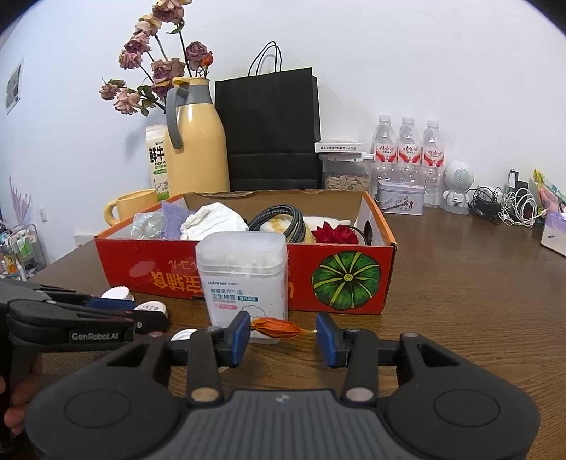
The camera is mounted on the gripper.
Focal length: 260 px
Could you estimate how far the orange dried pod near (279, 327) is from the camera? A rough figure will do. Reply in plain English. Maybe 6 inches.
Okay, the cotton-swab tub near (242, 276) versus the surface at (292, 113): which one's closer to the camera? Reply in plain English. The cotton-swab tub near (242, 276) is closer to the camera.
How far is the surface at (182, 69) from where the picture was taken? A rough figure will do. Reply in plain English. It's roughly 19 inches from the lens.
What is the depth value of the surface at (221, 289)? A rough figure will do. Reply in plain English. I'd estimate 7 inches.
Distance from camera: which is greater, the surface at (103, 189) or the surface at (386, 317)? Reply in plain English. The surface at (103, 189) is the farther one.
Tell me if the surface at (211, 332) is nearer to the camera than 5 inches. Yes.
